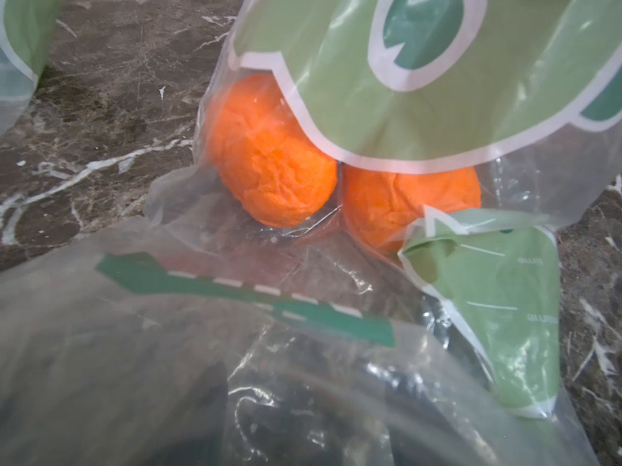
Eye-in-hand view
Input: From the point at (x=601, y=392), how far is the point at (x=259, y=153)? Measure in cm. Number only.
Output: 21.3
Input: From the point at (x=374, y=415), how far is the point at (x=295, y=162)? Measure in cm. Number only.
Output: 10.7
Input: From the point at (x=421, y=78), how far is the point at (x=87, y=361)? Measure in cm. Number only.
Output: 17.3
Input: I need to know: is the point at (x=421, y=78) over 13 cm from the camera? Write 1 for yes and 0 for no.
Output: 0
